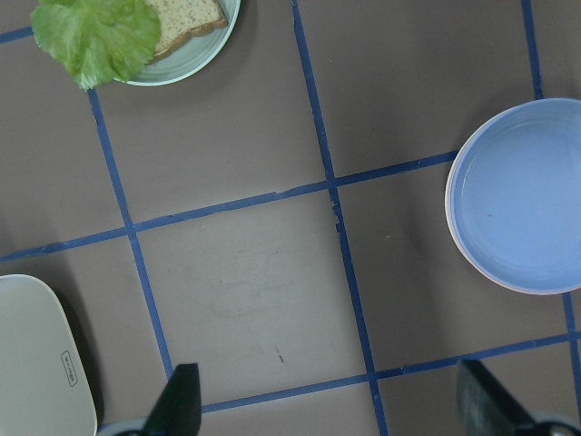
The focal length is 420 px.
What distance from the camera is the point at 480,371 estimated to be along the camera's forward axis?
0.134 metres

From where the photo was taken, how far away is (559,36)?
45.5cm

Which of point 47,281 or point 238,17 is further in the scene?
point 47,281

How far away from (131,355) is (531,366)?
487mm

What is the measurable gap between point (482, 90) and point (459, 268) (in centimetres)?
20.2

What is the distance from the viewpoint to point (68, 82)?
47.9 cm

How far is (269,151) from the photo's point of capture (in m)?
0.483

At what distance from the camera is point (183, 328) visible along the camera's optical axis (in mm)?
513

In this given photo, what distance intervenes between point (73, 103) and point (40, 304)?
0.780 feet

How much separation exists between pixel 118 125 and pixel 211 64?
128 millimetres

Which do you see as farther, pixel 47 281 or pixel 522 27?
pixel 47 281

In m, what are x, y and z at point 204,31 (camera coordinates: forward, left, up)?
(0.452, 0.095, 0.202)

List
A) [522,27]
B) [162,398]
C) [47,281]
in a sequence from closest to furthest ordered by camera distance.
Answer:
[162,398], [522,27], [47,281]

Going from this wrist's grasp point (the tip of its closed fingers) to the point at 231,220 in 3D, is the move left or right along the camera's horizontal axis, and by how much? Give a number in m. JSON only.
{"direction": "left", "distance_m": 0.084}

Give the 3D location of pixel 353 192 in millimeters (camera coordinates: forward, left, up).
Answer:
(485, -70, 32)

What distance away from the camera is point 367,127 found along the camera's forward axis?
0.475 metres

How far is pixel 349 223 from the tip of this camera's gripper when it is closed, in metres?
0.339

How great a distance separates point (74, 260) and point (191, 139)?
20.4 cm

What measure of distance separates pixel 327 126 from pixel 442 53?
0.486 feet

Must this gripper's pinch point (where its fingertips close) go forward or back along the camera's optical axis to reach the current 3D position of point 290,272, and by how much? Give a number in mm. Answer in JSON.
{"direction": "forward", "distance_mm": 340}

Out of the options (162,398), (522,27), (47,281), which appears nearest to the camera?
(162,398)

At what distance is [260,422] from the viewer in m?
0.526

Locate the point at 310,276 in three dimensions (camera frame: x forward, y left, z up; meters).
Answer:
(0.500, -0.020, -0.068)

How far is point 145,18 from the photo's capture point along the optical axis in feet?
1.439

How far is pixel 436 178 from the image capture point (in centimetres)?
48.0

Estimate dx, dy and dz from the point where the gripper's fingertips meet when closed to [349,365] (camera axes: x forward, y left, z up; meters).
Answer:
(0.353, -0.056, -0.120)

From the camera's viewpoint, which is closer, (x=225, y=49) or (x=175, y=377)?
(x=175, y=377)
